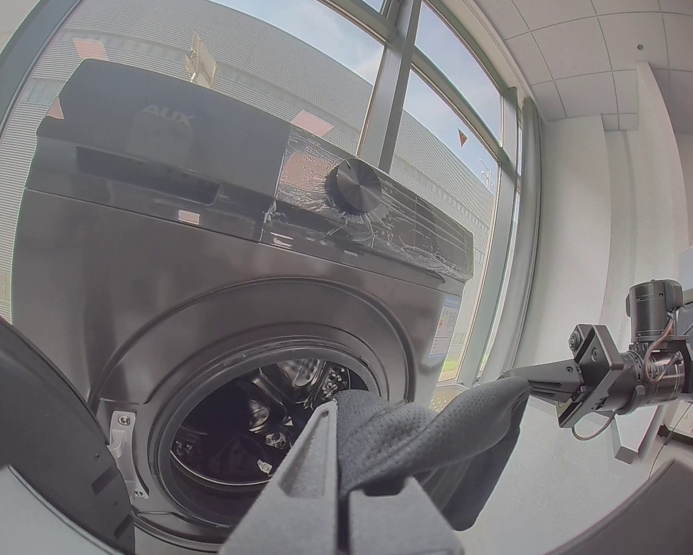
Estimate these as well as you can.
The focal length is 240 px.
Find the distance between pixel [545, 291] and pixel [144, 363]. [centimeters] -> around 258.4 centimeters
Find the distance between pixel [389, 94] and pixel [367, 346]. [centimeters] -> around 113.3 centimeters
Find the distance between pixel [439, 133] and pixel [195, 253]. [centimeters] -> around 162.4 centimeters
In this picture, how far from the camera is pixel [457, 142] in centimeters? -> around 146.0 centimeters
